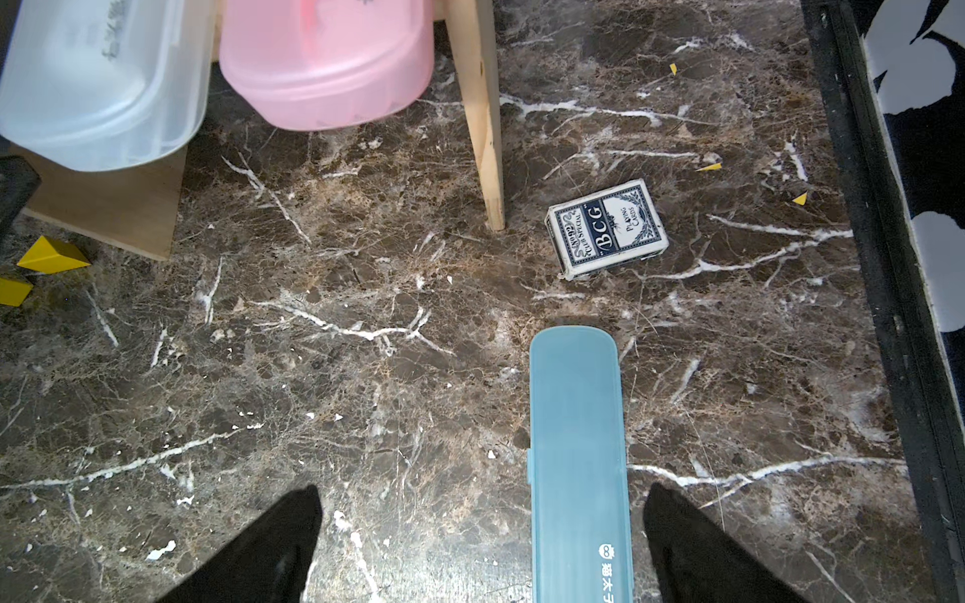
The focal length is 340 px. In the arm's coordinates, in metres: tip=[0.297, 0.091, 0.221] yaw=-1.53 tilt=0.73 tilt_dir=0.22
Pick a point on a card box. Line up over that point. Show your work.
Card box: at (605, 226)
Spot straight below the gripper: (517, 435)
Gap right in the image ≈ 0.084 m
Gap up in the image ≈ 0.171 m
Image right, in the arm's axes = (cos(yaw), sin(yaw)) = (cos(-1.53), sin(-1.53)) = (0.041, -0.999)
Image up, in the arm's axes = (-sin(yaw), cos(yaw)) = (0.999, 0.041)
Move = gap right × image right + gap up × image up = 0.084 × (0.041, -0.999) + 0.171 × (0.999, 0.041) = (0.174, -0.077) m
Target = tip + move = (0.297, 0.091) + (0.174, -0.077) = (0.471, 0.014) m
Length of the move = √(0.174² + (-0.077)²) = 0.190 m
Lined up before the move (within 0.02 m)? 0.190 ≥ 0.02, so no
